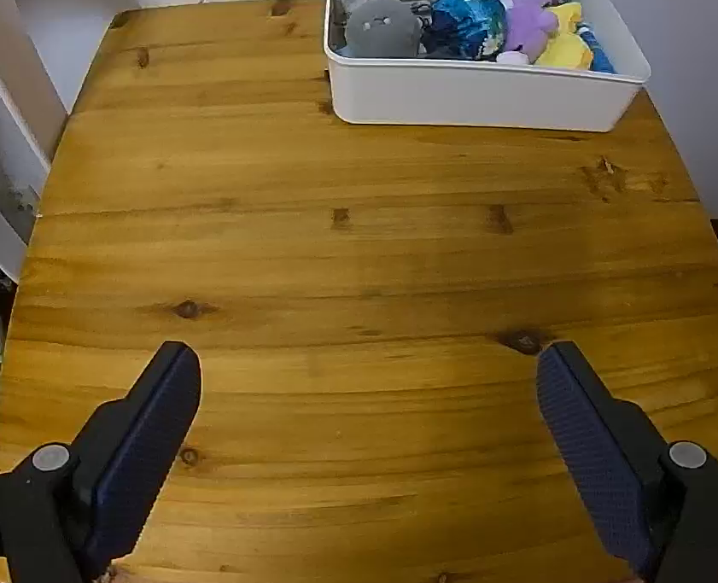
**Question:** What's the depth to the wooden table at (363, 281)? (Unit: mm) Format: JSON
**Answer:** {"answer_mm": 357}

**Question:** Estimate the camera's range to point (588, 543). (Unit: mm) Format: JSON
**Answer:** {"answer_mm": 285}

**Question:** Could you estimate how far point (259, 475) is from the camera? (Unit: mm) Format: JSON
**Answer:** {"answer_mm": 300}

